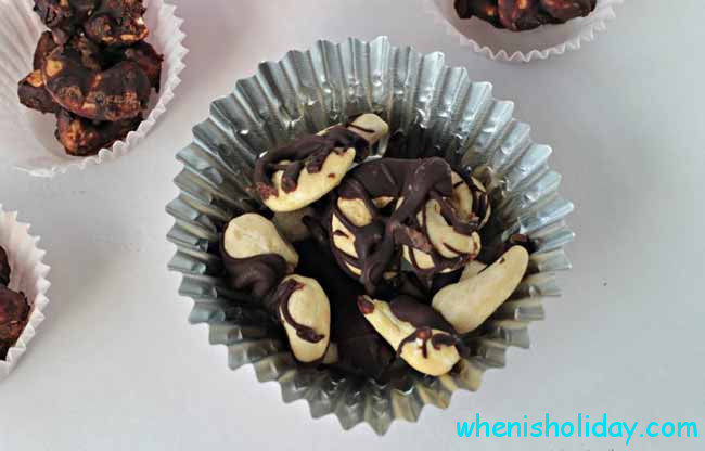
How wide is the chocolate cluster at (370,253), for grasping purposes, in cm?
Something like 5.3 cm.
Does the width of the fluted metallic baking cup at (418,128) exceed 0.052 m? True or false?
true
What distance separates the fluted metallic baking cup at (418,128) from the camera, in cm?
Roughly 22.6 cm from the viewpoint.
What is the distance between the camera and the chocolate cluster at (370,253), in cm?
Close to 19.9 cm.
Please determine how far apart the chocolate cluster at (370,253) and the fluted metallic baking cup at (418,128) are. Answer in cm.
Looks like 3.9 cm.
